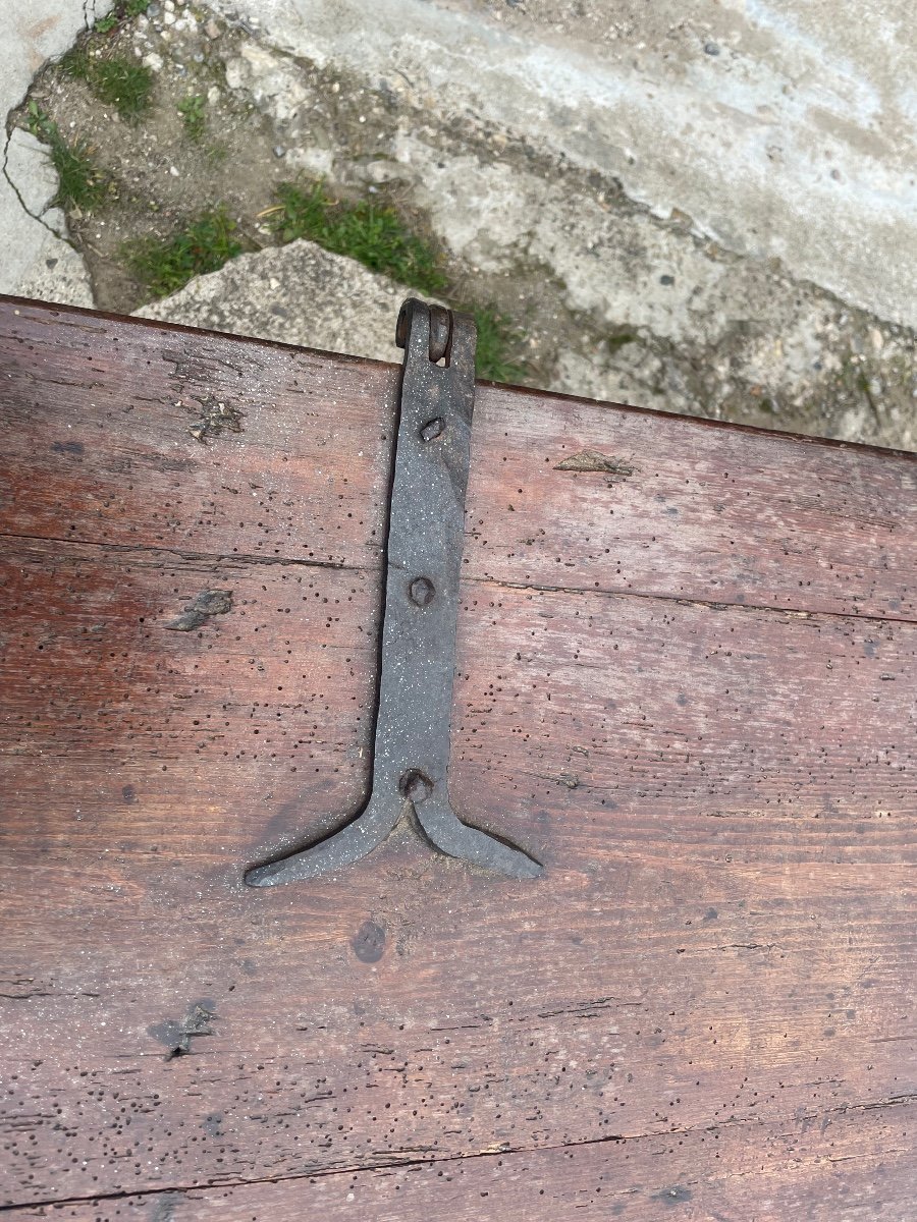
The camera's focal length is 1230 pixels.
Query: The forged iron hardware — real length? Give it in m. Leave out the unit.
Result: 0.225
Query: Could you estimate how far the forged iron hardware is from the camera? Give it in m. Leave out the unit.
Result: 0.498
